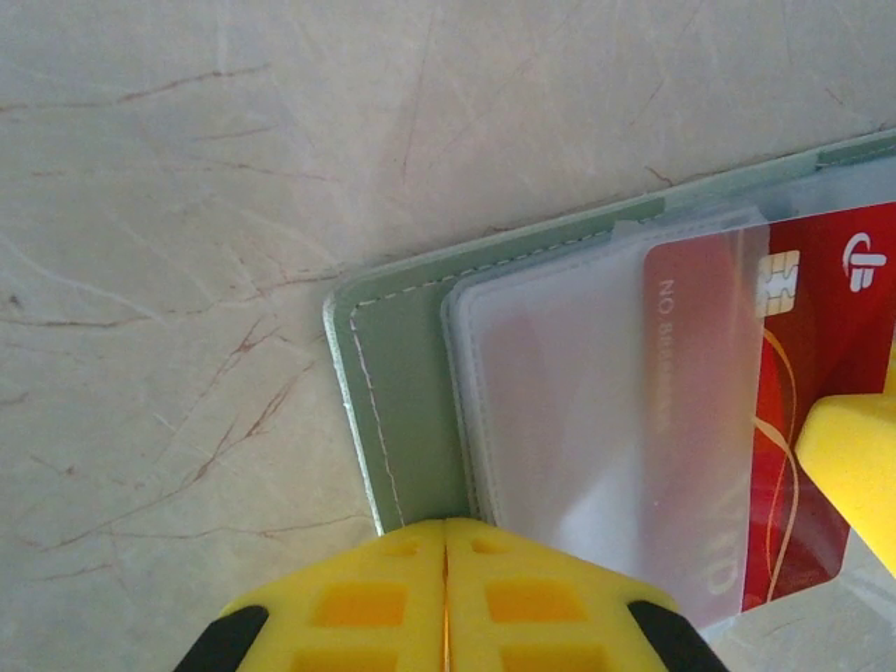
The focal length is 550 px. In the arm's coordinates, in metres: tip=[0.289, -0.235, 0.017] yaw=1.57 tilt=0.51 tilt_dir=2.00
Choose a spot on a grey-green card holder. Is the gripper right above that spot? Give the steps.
Grey-green card holder: at (399, 405)
Spot straight below the gripper: (437, 536)
Offset right in the image ≈ -0.009 m
Offset up in the image ≈ 0.027 m
Image right, in the arm's axes = (cos(yaw), sin(yaw)) = (cos(1.57), sin(1.57)) = (0.001, 1.000)
Image up, in the arm's axes = (-sin(yaw), cos(yaw)) = (-1.000, 0.001)
Move = offset right × image right + offset up × image up = -0.009 × (0.001, 1.000) + 0.027 × (-1.000, 0.001) = (-0.027, -0.009) m
Target = tip + move = (0.289, -0.235) + (-0.027, -0.009) = (0.262, -0.244) m
Distance to move = √((-0.027)² + (-0.009)²) = 0.028 m
Lined up (within 0.02 m)? 0.028 ≥ 0.02, so no
